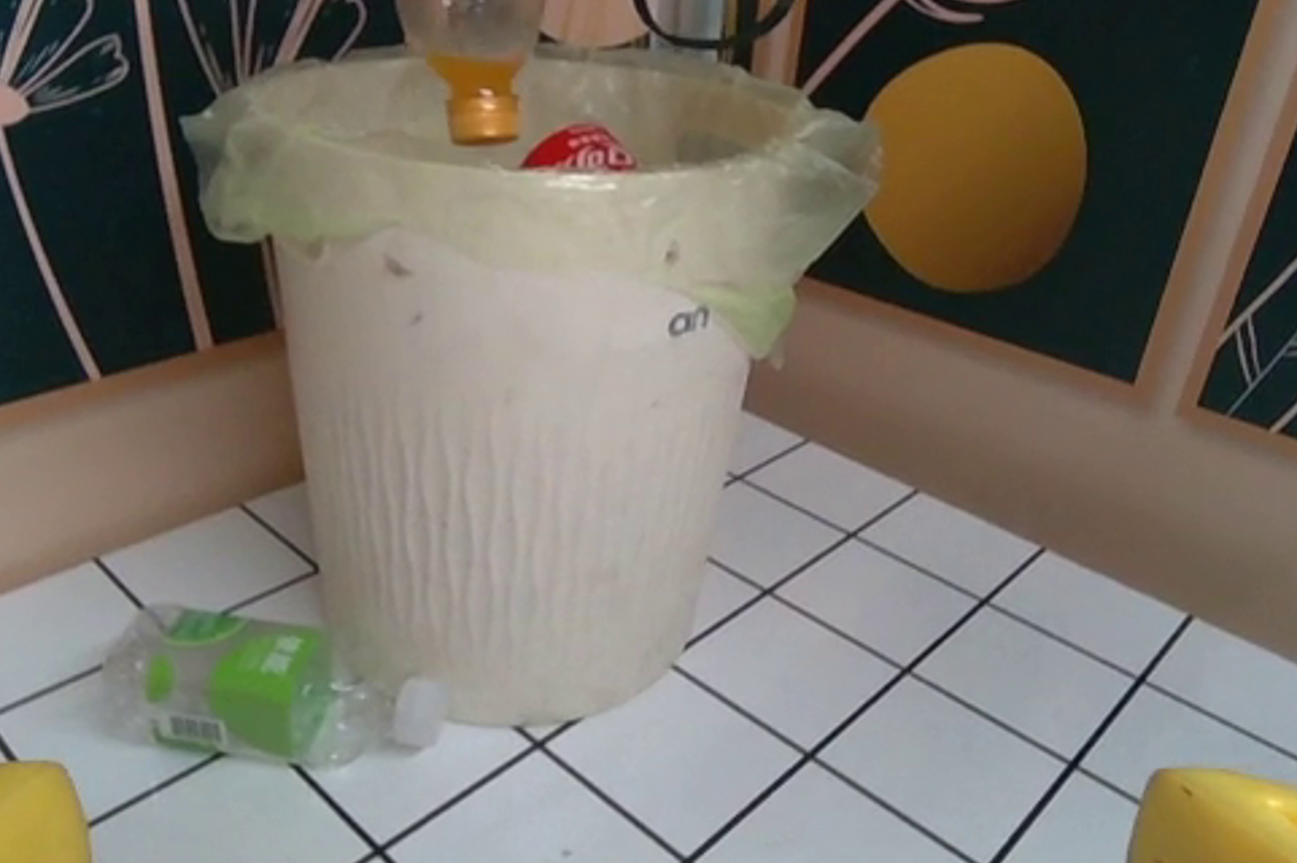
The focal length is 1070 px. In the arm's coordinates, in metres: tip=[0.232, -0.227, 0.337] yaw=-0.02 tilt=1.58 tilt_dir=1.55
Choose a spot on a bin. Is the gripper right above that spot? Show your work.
Bin: pixel (502, 454)
Going straight down, the gripper lands: below the picture
Error right in the picture ≈ -0.033 m
Error up in the picture ≈ 0.344 m
Picture right, in the arm's axes = (cos(yaw), sin(yaw)) = (cos(-0.02), sin(-0.02)) = (1.000, -0.020)
Picture up, in the arm's axes = (-sin(yaw), cos(yaw)) = (0.020, 1.000)
Move = error right × picture right + error up × picture up = -0.033 × (1.000, -0.020) + 0.344 × (0.020, 1.000) = (-0.026, 0.345) m
Target = tip + move = (0.232, -0.227) + (-0.026, 0.345) = (0.206, 0.118) m
Length of the move = √((-0.026)² + 0.345²) = 0.346 m
Lined up (within 0.02 m)? 0.346 ≥ 0.02, so no
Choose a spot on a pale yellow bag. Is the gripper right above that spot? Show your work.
Pale yellow bag: pixel (788, 219)
Going straight down, the gripper lands: below the picture
Error right in the picture ≈ 0.083 m
Error up in the picture ≈ 0.384 m
Picture right, in the arm's axes = (cos(yaw), sin(yaw)) = (cos(-0.02), sin(-0.02)) = (1.000, -0.020)
Picture up, in the arm's axes = (-sin(yaw), cos(yaw)) = (0.020, 1.000)
Move = error right × picture right + error up × picture up = 0.083 × (1.000, -0.020) + 0.384 × (0.020, 1.000) = (0.091, 0.382) m
Target = tip + move = (0.232, -0.227) + (0.091, 0.382) = (0.323, 0.155) m
Length of the move = √(0.091² + 0.382²) = 0.393 m
Lined up (within 0.02 m)? 0.393 ≥ 0.02, so no
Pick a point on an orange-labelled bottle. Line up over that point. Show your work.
Orange-labelled bottle: pixel (470, 20)
Going straight down, the gripper lands: below the picture
Error right in the picture ≈ -0.053 m
Error up in the picture ≈ 0.370 m
Picture right, in the arm's axes = (cos(yaw), sin(yaw)) = (cos(-0.02), sin(-0.02)) = (1.000, -0.020)
Picture up, in the arm's axes = (-sin(yaw), cos(yaw)) = (0.020, 1.000)
Move = error right × picture right + error up × picture up = -0.053 × (1.000, -0.020) + 0.370 × (0.020, 1.000) = (-0.046, 0.371) m
Target = tip + move = (0.232, -0.227) + (-0.046, 0.371) = (0.186, 0.144) m
Length of the move = √((-0.046)² + 0.371²) = 0.374 m
Lined up to begin with (within 0.02 m)? 0.374 ≥ 0.02, so no
